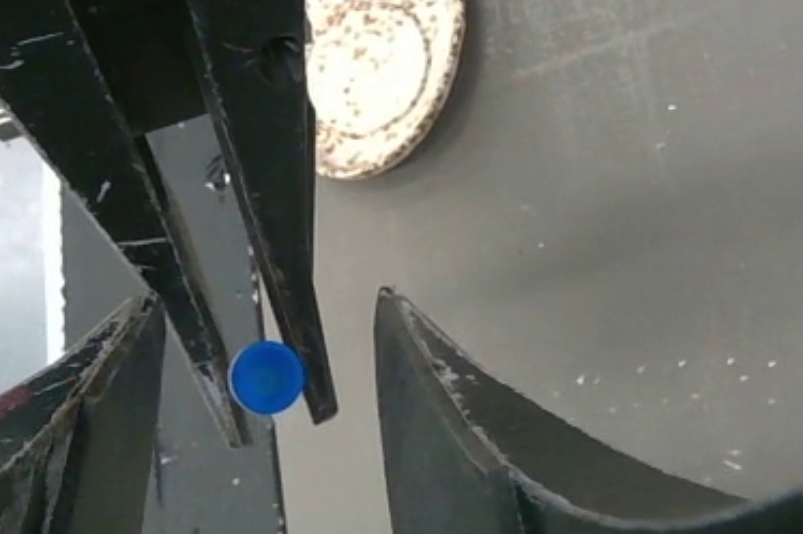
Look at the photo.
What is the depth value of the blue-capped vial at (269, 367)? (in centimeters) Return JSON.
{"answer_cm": 15.1}
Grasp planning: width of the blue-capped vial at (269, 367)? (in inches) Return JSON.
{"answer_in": 0.5}
